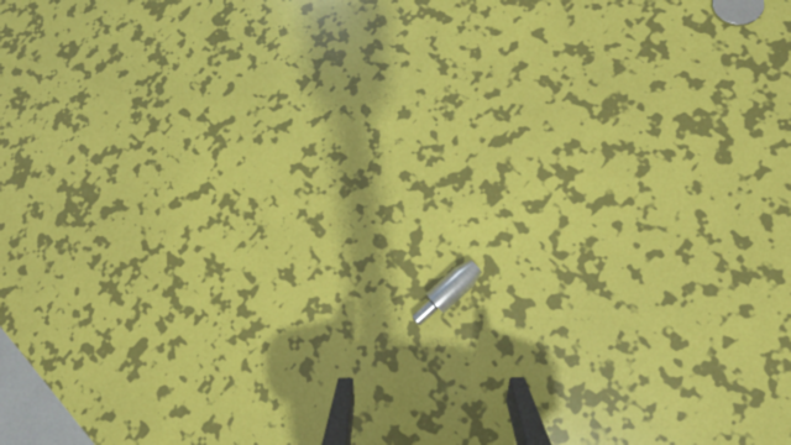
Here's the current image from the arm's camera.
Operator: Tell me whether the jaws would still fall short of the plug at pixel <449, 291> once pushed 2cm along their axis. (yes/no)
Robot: Yes.
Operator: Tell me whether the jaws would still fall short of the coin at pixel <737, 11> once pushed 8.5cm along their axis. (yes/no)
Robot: Yes.
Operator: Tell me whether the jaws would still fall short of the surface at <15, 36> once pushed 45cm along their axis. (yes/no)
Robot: No.
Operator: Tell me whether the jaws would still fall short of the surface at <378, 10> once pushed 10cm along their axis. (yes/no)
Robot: Yes.
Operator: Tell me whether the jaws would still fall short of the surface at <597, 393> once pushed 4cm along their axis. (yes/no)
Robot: No.
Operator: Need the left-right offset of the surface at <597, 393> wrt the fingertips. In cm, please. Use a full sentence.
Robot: The TCP must translate sideways to align with the surface at <597, 393>, by 6.8cm to the right.
